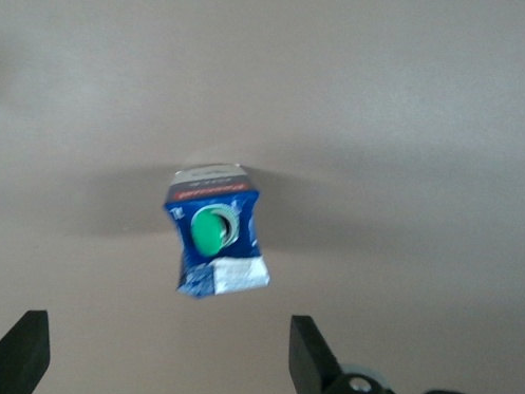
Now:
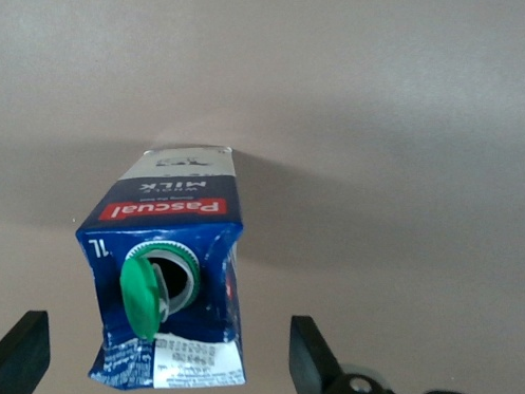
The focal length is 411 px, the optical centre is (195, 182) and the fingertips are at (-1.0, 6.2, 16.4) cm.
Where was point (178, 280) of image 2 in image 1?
[226, 225]
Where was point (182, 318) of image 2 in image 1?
[229, 249]
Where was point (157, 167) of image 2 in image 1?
[194, 176]
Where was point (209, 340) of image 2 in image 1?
[246, 260]
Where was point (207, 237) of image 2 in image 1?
[240, 200]
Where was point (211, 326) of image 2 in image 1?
[247, 250]
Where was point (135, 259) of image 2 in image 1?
[203, 213]
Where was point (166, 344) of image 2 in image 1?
[221, 266]
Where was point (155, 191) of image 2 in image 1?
[200, 185]
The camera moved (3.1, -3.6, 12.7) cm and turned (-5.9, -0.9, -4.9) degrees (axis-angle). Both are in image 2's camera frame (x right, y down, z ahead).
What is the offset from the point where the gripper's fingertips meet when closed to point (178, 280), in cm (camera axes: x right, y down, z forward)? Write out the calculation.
Same point in image 1: (226, 225)
Lens distortion: small
With the camera's turn undone = (226, 225) rotated by (5.9, 0.9, 4.9) degrees = (230, 185)
Disparity in y = 185 - 280 = -95 px
Pixels from centre = 185 - 182 = 3 px
Depth = (focal length * move down - pixels from centre * move ahead) / disparity = (411 * (-3.6) - 3 * 12.7) / (-95) = (-1479.6 - 38.1) / (-95) = -1517.7 / (-95) = 16.0 cm
Right of the camera = (x - centre x) * depth / focal length = (178 - 195) * 16.0 / 411 = -0.7 cm
Down from the camera = (y - centre y) * depth / focal length = (280 - 182) * 16.0 / 411 = 3.8 cm
Offset = (right, down, depth) - fingertips = (-0.7, 3.8, 16.0) - (-1.0, 6.2, 16.4) = (0.3, -2.4, -0.4) cm
Between the fingers? no
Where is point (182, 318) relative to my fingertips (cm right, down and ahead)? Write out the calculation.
Same point in image 1: (229, 249)
Lens distortion: small
With the camera's turn undone = (229, 249) rotated by (5.9, 0.9, 4.9) degrees = (231, 209)
Disparity in y = 209 - 318 = -109 px
Pixels from centre = 209 - 182 = 27 px
Depth = (focal length * move down - pixels from centre * move ahead) / disparity = (411 * (-3.6) - 27 * 12.7) / (-109) = (-1479.6 - 342.9) / (-109) = -1822.5 / (-109) = 16.7 cm
Right of the camera = (x - centre x) * depth / focal length = (182 - 195) * 16.7 / 411 = -0.5 cm
Down from the camera = (y - centre y) * depth / focal length = (318 - 182) * 16.7 / 411 = 5.5 cm
Offset = (right, down, depth) - fingertips = (-0.5, 5.5, 16.7) - (-1.0, 6.2, 16.4) = (0.5, -0.7, 0.3) cm
Between the fingers? yes
